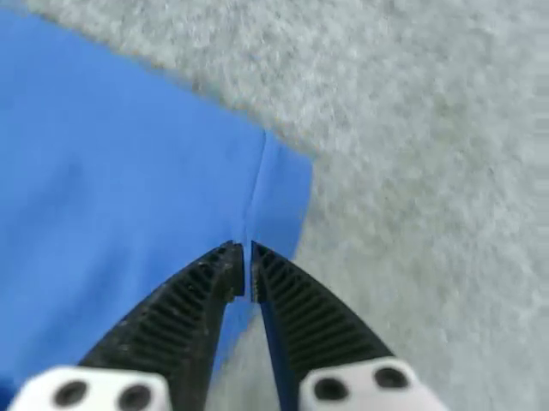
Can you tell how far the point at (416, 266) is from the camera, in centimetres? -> 21
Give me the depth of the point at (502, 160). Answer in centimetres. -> 22
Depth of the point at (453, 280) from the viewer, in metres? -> 0.22
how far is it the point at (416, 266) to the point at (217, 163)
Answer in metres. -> 0.12
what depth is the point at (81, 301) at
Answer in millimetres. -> 156
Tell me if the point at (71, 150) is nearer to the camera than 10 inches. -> Yes.
